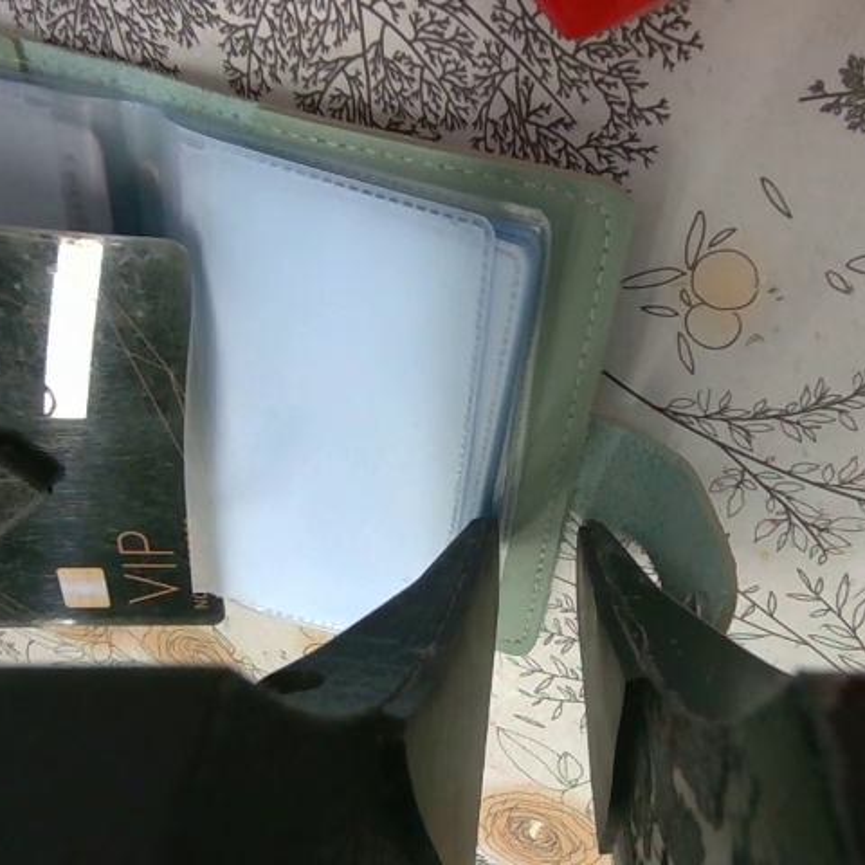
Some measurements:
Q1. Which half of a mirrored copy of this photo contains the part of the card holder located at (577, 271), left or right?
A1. Left.

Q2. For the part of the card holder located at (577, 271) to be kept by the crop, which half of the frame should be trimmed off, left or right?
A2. Left.

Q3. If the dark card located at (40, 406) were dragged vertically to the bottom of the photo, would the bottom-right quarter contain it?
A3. No.

